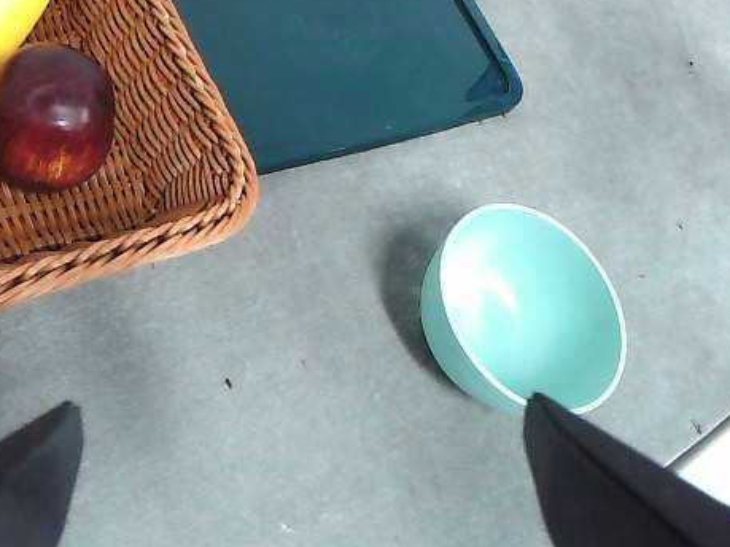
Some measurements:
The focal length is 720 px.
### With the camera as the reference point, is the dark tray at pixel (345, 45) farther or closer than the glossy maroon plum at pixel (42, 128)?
farther

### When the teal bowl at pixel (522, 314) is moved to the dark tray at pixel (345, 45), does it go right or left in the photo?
left

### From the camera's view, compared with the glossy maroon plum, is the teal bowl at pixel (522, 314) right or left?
right

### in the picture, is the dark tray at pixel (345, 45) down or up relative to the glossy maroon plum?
up

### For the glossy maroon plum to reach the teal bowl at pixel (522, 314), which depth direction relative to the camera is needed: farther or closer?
farther

